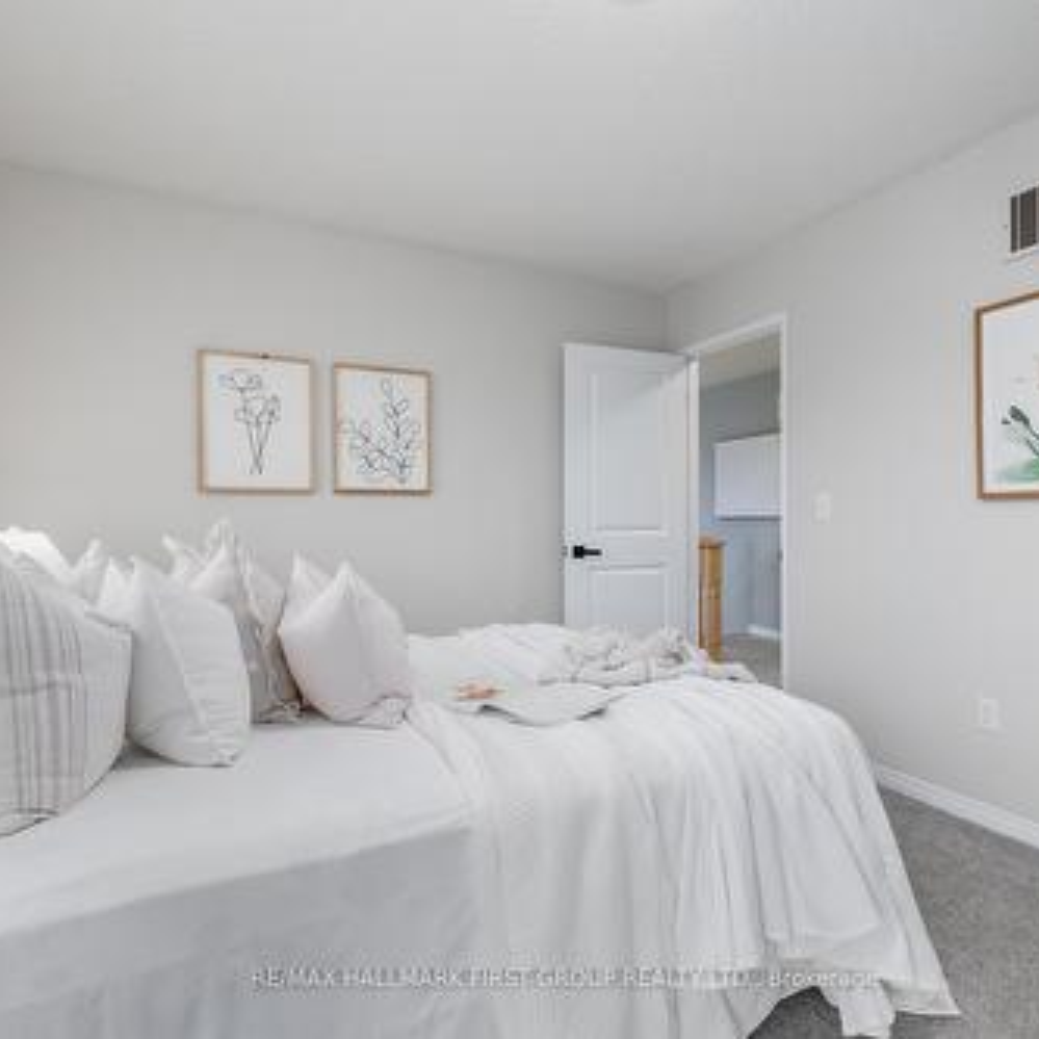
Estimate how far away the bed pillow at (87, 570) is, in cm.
177.1
